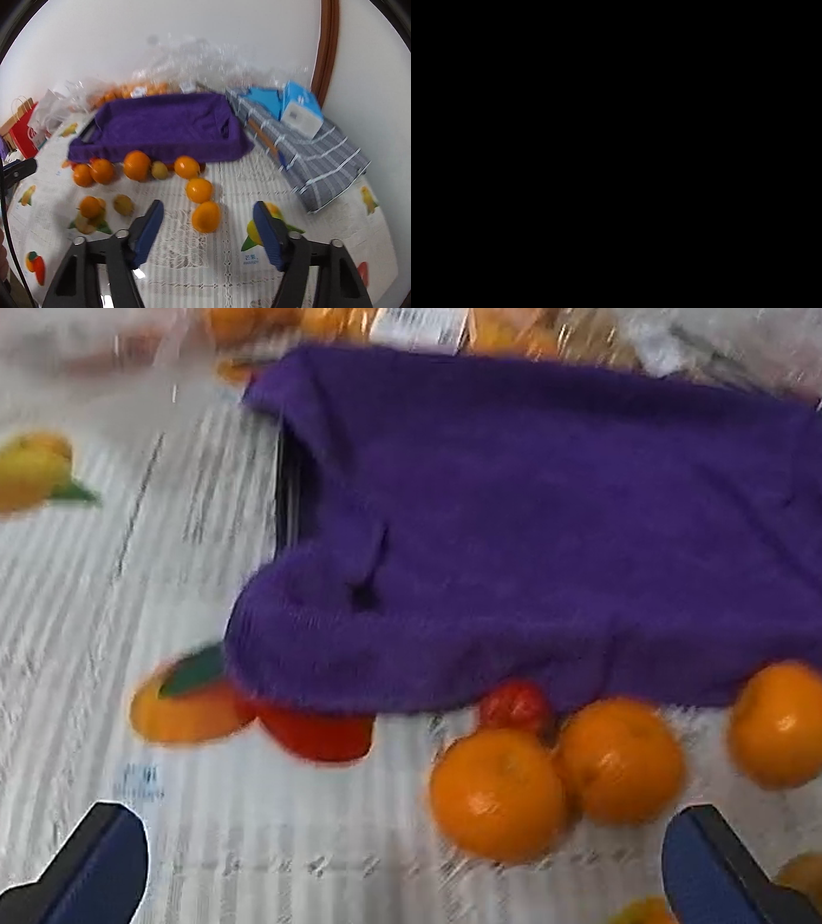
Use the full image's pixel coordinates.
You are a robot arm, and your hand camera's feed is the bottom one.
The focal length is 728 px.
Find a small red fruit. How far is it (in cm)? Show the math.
Location: (515, 703)
Edges: (479, 703), (551, 710)
Size in pixels = sqrt((551 - 479)^2 + (710 - 703)^2) = 72 px
True size: about 2.3 cm
Depth = focal length * true size / size in pixels = 728 * 2.3 / 72 = 23.3 cm
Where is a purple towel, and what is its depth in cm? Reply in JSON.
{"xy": [610, 518], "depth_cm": 33.3}
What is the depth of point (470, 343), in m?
0.421
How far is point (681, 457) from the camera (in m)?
0.387
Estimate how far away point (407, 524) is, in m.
0.305
